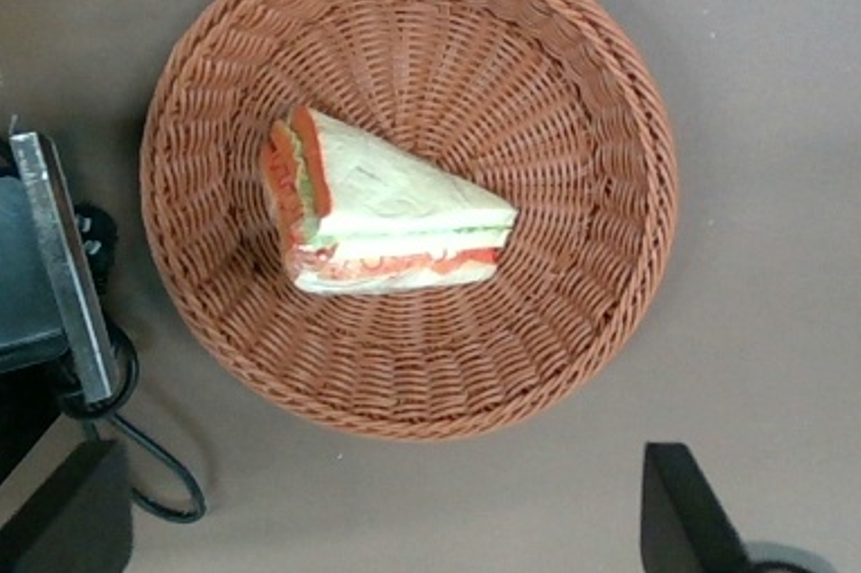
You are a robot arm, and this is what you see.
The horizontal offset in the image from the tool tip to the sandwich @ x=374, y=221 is 26 mm left.
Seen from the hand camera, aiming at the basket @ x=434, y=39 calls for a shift up.
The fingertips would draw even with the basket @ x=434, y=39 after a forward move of 347 mm.
